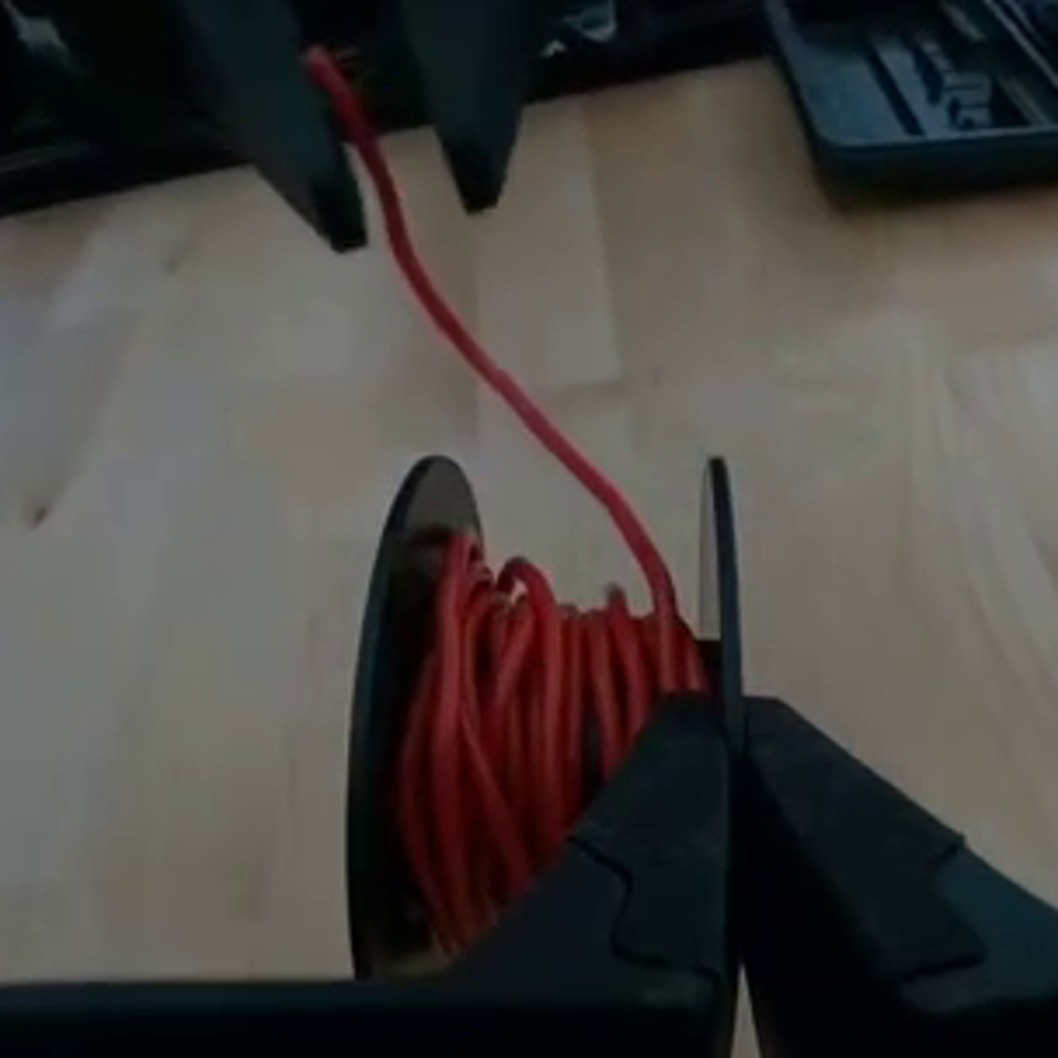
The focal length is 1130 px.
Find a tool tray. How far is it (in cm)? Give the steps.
Pixel: (913, 102)
Opposite edges: (796, 98), (1053, 71)
Size in pixels = √((1053 − 796)² + (98 − 71)²) = 258 px
Actual size ≈ 9.2 cm
Distance = focal length × actual size ÷ size in pixels = 1130 × 9.2 ÷ 258 = 40.3 cm
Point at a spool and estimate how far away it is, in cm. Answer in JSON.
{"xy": [388, 927], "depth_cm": 10.3}
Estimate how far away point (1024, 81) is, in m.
0.40
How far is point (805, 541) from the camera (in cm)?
26.9
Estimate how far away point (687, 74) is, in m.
0.49
